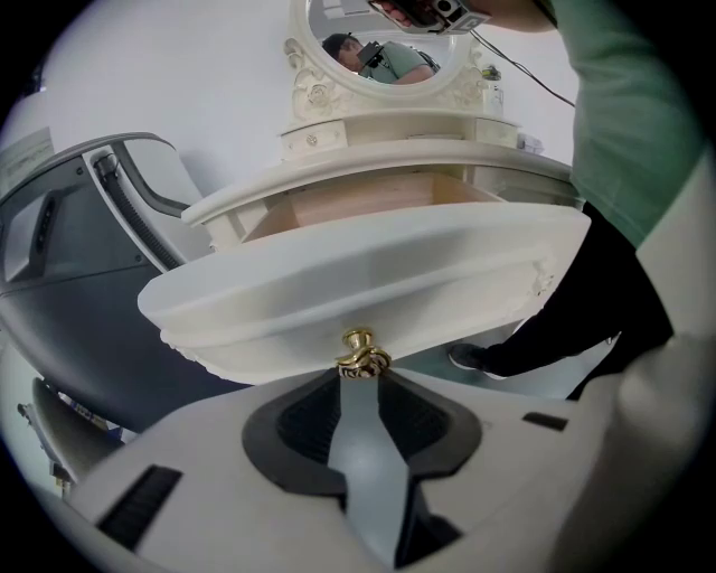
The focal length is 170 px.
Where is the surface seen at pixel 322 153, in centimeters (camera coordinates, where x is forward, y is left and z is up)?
(17.2, 4.3, 16.0)

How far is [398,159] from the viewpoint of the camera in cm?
17.9

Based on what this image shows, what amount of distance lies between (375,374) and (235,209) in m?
0.333

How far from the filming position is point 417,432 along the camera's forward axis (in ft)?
0.227

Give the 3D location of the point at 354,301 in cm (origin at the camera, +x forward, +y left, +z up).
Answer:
(10.5, 0.2, -1.0)

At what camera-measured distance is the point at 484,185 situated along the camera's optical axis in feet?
0.704

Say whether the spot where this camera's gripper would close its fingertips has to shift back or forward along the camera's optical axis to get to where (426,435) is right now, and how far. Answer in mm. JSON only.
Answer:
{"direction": "back", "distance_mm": 48}

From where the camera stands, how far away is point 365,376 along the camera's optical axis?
4.06 inches

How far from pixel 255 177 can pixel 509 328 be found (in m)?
1.055

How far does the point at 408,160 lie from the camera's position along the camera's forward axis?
181 mm

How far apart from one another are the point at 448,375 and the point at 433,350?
130mm

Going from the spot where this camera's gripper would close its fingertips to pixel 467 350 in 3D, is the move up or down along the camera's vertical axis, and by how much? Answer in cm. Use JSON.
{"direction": "down", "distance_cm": 23.1}

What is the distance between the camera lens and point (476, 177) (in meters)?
0.209

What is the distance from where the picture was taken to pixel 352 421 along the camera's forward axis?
584mm

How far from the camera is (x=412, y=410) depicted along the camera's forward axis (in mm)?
74

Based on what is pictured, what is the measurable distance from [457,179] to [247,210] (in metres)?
0.362

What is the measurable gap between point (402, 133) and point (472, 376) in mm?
979

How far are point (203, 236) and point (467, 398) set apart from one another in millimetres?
615

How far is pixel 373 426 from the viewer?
1.854 feet

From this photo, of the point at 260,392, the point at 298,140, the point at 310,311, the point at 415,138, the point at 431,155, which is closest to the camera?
the point at 260,392

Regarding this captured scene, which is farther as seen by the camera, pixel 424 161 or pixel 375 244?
pixel 424 161

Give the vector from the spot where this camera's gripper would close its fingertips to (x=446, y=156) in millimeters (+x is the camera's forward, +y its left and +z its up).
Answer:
(67, -110, 227)

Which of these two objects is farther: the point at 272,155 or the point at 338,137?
the point at 272,155

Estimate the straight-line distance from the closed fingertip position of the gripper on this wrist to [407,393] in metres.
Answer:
0.037

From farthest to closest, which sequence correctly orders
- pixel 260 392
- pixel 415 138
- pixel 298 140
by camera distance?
pixel 415 138
pixel 298 140
pixel 260 392

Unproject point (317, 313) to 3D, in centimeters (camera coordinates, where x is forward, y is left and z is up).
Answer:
(10.5, 2.6, -1.8)

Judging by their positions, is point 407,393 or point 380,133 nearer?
point 407,393
